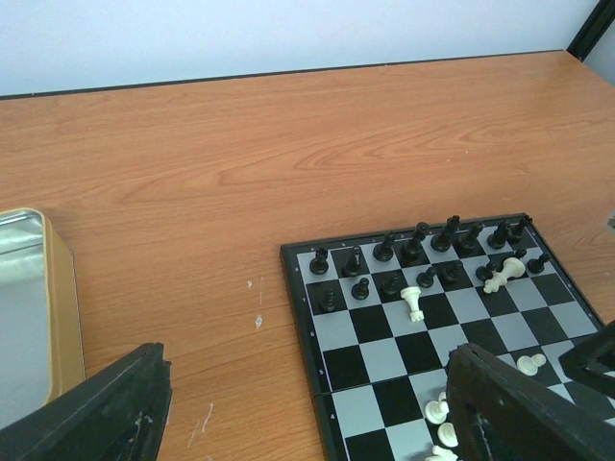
How far apart sideways are the gripper tips and the white pawn at column 410, row 293, and in what direction?
=> From here, 90 mm to the right.
How far must you still advance to be level with the white pawn at column 410, row 293?
=> 207 mm from the fingertips.
Looking at this frame, how far are the fingertips from the board at column 375, row 362?
=> About 228 mm straight-line.
